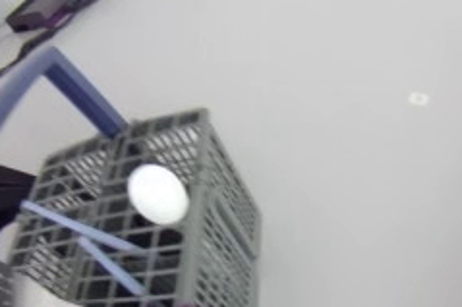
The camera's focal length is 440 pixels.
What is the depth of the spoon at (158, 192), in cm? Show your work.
Actual size ≈ 3.1 cm
Edge pixels: (138, 213), (175, 176)
Size in the image = √((175 − 138)² + (213 − 176)²) = 52 px
Depth = focal length × actual size / size in the image = 440 × 3.1 / 52 = 26.2 cm
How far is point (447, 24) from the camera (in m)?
0.401
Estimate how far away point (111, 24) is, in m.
0.805
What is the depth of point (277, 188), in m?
0.380
